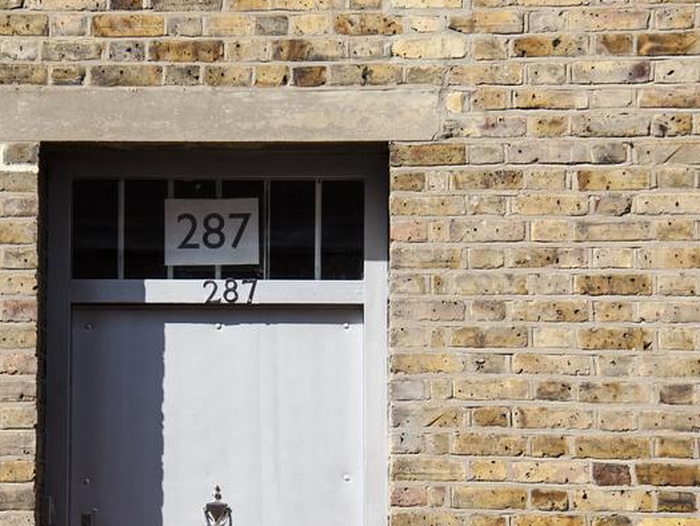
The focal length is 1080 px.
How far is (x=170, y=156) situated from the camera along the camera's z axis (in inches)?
138

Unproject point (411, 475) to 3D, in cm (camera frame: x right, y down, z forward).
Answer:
(18, 64, 326)

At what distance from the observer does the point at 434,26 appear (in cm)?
343

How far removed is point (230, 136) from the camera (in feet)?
11.0

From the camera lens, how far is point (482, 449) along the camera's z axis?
10.8 ft

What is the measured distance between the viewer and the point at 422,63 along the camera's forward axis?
342 centimetres

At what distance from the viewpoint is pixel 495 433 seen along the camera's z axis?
130 inches

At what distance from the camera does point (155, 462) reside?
3.43m

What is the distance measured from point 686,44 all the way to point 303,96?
3.85 ft

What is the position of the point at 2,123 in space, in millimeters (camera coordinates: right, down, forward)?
(-1071, -432, 3256)

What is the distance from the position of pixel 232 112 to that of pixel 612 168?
1.17 meters

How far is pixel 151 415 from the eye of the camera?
11.3 ft

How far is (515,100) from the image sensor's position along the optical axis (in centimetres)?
342

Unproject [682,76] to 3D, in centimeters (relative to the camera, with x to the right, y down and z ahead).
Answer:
(100, -56, 345)

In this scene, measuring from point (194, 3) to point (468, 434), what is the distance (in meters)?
1.57

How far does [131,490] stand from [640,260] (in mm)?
1738

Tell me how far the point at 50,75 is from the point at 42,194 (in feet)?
1.21

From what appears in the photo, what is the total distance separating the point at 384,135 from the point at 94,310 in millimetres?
1094
